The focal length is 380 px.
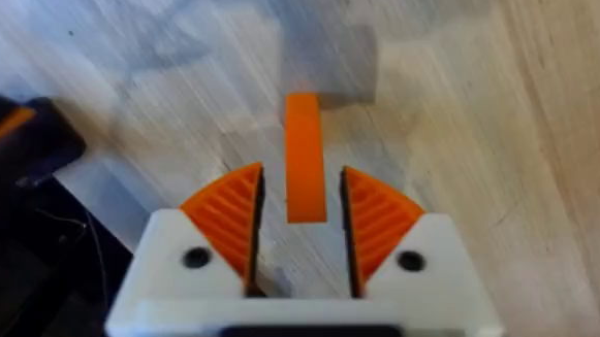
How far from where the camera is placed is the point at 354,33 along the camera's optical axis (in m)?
0.23

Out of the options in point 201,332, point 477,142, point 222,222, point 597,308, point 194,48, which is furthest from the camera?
point 597,308

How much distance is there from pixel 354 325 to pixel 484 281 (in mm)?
264

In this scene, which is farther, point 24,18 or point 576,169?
point 576,169

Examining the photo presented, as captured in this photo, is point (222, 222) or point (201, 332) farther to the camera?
point (222, 222)

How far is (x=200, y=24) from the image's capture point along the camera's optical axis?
8.76 inches

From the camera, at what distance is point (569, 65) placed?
23.8 cm

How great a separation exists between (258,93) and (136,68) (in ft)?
0.25

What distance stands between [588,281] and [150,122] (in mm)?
376

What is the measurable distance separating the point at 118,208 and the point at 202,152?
0.277 feet

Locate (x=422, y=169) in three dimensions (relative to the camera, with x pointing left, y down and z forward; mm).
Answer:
(-88, 1, 272)

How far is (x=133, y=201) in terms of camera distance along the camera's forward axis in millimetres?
282

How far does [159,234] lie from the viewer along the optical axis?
0.14 m

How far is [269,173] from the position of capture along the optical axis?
272 millimetres

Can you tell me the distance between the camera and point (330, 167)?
0.886ft

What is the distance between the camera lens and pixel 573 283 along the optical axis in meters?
0.33

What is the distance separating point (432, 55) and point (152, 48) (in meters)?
0.17

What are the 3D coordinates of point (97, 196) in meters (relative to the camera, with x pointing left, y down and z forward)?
(0.151, 0.021, 0.279)

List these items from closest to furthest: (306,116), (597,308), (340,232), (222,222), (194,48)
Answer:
(222,222) → (306,116) → (194,48) → (340,232) → (597,308)

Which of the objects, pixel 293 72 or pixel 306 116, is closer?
pixel 306 116

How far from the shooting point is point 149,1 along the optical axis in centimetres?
21.6

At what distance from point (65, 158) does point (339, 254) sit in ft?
0.69

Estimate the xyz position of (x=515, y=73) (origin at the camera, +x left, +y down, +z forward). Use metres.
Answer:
(-0.137, -0.060, 0.240)
